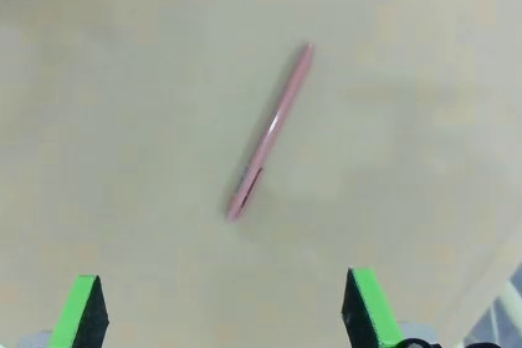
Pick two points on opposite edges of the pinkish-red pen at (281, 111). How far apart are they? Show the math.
Physical size: about 14.3 cm
Edges: (230, 220), (313, 46)
Size in the image = sqrt((313 - 230)^2 + (220 - 46)^2) = 193 px
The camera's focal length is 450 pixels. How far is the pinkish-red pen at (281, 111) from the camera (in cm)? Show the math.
Distance = focal length * physical size / size in the image = 450 * 14.3 / 193 = 33.3 cm
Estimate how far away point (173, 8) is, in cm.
32.2
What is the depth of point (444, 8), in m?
0.297
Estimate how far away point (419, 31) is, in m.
0.303
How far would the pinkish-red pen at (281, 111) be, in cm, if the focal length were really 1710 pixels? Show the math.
Distance = focal length * physical size / size in the image = 1710 * 14.3 / 193 = 126.7 cm
